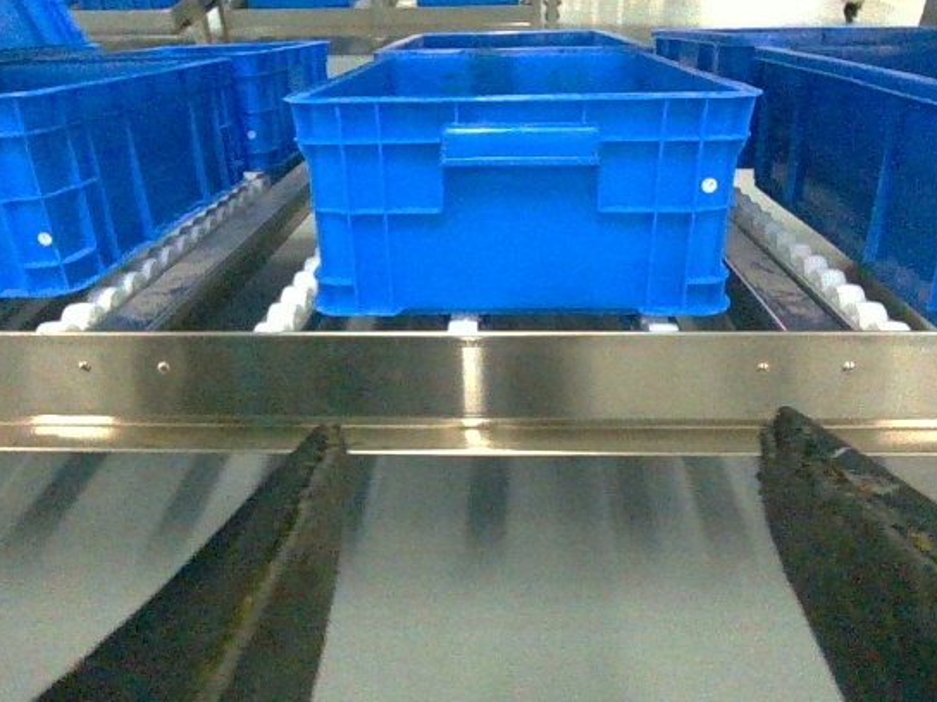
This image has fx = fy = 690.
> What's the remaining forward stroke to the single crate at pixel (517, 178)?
36.6 centimeters
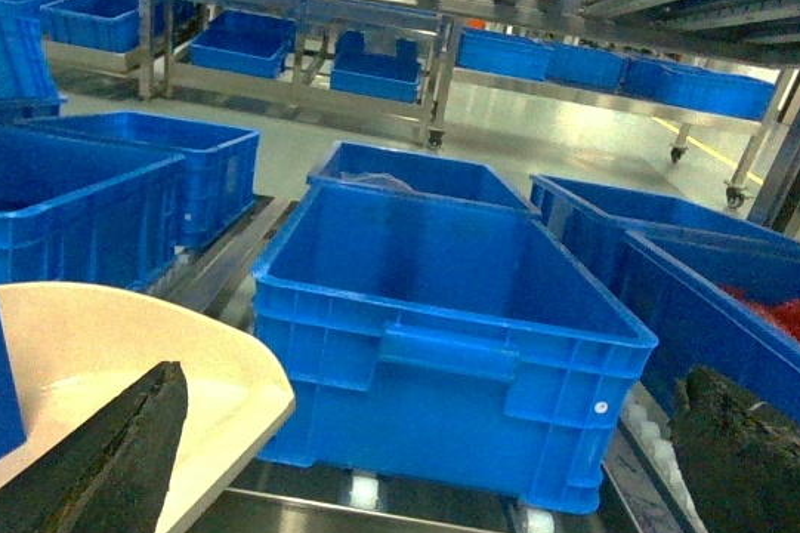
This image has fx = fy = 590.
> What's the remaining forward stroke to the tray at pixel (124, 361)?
18.4 centimeters
